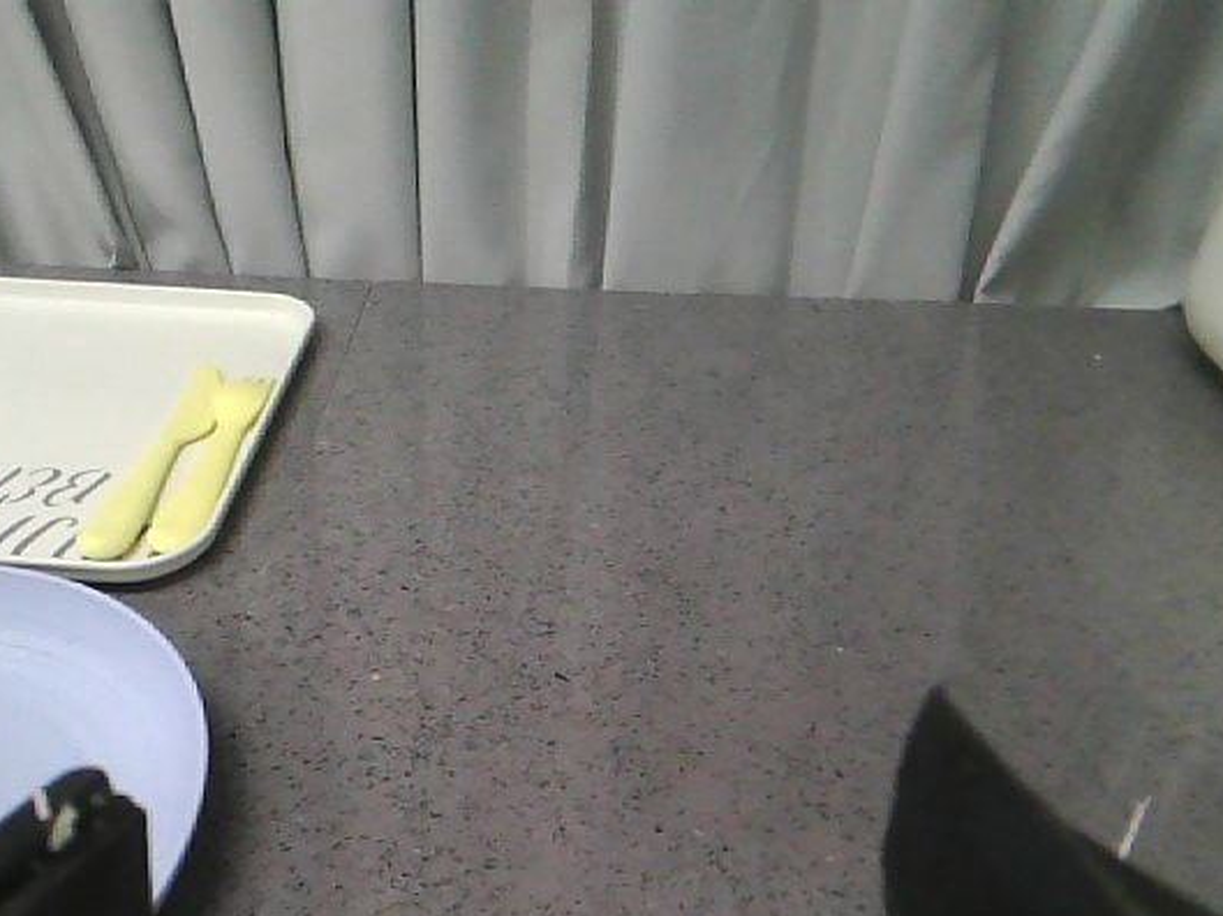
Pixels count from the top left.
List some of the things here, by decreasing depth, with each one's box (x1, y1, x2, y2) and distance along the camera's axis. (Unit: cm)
- yellow plastic utensil: [146, 379, 275, 553]; 47.4 cm
- yellow plastic utensil: [79, 365, 224, 560]; 47.3 cm

